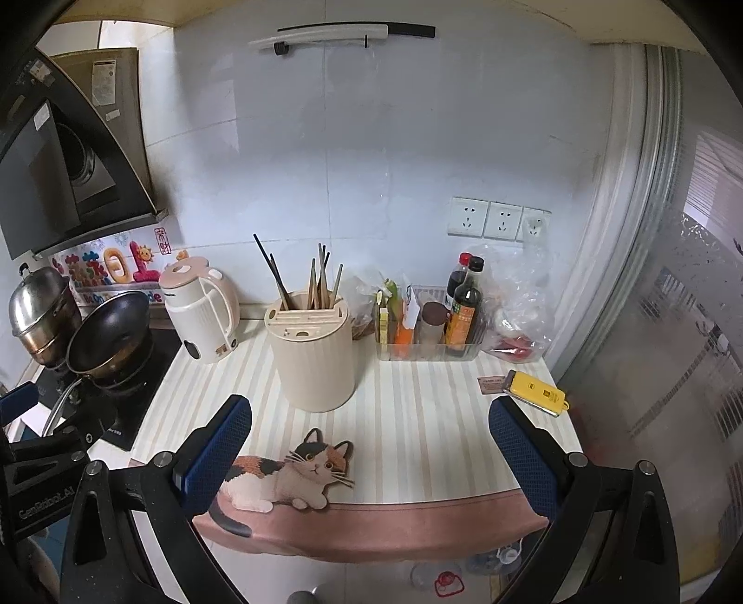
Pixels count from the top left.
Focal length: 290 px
Quick check: width of the beige slotted holder, in centimetres? 14.0 cm
i need the depth for the beige slotted holder
In centimetres, please. 44.0 cm
